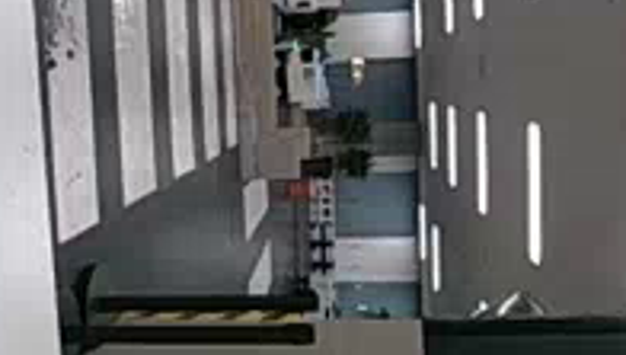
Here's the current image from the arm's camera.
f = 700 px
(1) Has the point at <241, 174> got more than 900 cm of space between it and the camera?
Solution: nope
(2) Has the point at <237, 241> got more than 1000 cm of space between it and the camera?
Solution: nope
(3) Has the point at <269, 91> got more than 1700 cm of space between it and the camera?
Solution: nope
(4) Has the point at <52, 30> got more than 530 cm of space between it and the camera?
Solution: nope
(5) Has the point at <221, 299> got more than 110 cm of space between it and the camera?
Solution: yep
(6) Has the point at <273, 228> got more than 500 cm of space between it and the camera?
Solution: yep
